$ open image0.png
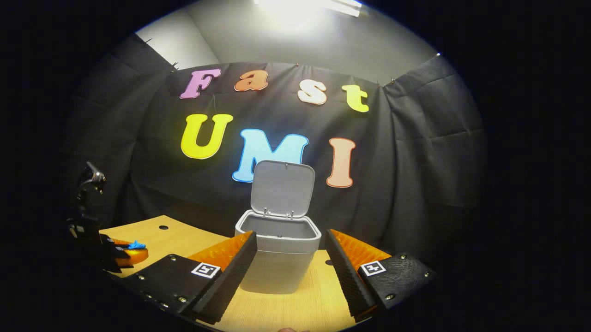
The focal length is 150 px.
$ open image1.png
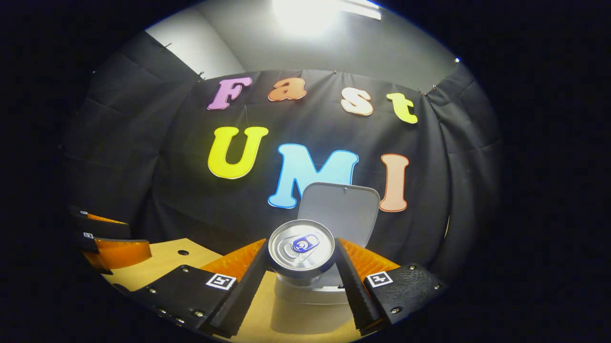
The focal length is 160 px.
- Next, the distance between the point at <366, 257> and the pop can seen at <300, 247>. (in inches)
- About 2.3in, straight-line.
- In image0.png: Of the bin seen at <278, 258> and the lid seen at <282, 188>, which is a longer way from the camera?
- The lid, I'd say.
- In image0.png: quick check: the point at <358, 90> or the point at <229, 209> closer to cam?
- I'd say the point at <229, 209>.
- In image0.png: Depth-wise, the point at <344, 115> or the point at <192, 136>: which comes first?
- The point at <192, 136> is the nearer one.
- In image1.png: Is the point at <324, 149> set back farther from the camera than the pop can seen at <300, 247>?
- Yes
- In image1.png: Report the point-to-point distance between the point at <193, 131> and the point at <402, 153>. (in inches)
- Estimated: 45.9in.
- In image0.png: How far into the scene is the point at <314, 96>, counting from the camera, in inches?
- I'd estimate 31.9in.
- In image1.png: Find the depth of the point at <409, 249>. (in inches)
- Around 20.6in.
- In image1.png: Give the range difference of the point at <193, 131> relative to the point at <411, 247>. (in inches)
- 6.7in farther.
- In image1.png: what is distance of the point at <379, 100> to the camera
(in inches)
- 28.6in, roughly.
